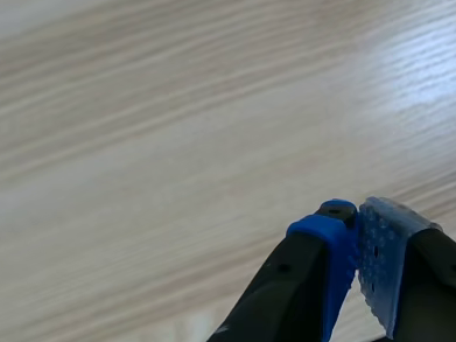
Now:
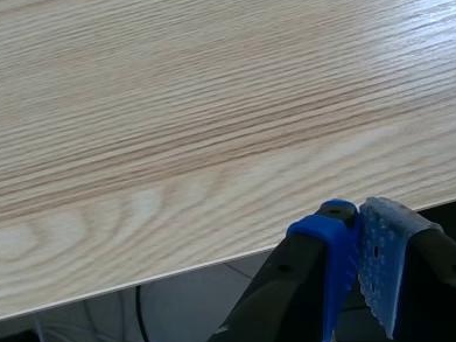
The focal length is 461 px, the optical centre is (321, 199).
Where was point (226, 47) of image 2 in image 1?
[261, 173]
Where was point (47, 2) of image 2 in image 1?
[98, 148]
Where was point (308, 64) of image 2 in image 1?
[336, 183]
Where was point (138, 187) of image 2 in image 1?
[190, 310]
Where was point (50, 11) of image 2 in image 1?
[101, 155]
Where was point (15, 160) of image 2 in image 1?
[76, 294]
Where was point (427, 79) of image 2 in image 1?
[446, 186]
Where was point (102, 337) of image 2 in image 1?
out of view
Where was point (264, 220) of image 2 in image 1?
hidden
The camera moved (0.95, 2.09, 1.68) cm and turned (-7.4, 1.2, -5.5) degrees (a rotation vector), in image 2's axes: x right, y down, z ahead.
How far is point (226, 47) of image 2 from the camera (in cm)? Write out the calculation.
Same point in image 1: (261, 173)
Lens distortion: small
Without the rotation = (261, 173) rotated by (7.4, -1.2, 5.5) degrees = (256, 106)
Disparity in y = 106 − 47 = 59 px
Pixels from centre = 106 − 199 = -93 px
Depth = (focal length × move down − pixels from centre × move ahead) ÷ disparity = (461 × 2.09 − (-93) × 1.68) ÷ 59 = (963.49 − (-156.24)) ÷ 59 = 1119.73 ÷ 59 = 19.0 cm
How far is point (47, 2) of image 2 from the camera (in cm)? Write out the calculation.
Same point in image 1: (98, 148)
Lens distortion: too large to triangulate
Depth by eye ≈ 19.0 cm
